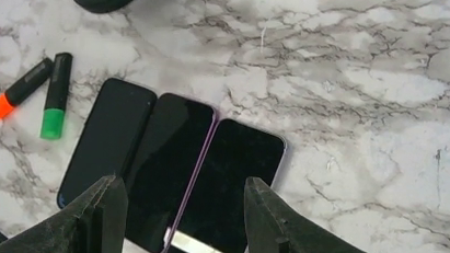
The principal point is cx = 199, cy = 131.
**What is the vector from the point where the gripper's fingertips close together to the black phone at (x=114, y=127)? Camera axes: x right, y down, z forward. Unit: m.**
(-0.082, -0.023, 0.295)

